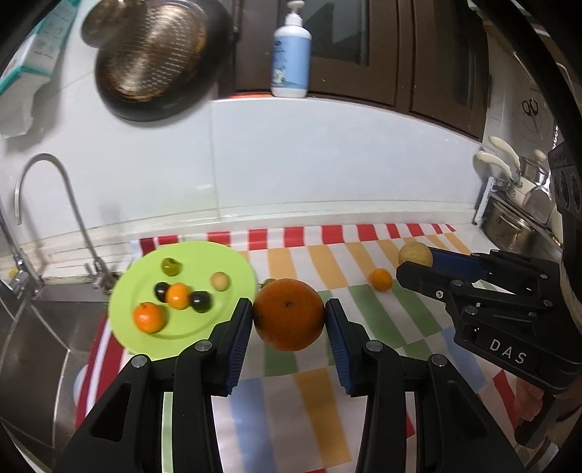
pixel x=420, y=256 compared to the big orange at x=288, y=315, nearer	The big orange at x=288, y=315.
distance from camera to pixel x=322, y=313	114 mm.
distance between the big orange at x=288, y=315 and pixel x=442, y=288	94 mm.
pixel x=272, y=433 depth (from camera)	154 mm.
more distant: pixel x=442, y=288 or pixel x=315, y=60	Pixel x=315, y=60.
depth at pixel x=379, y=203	440 mm.
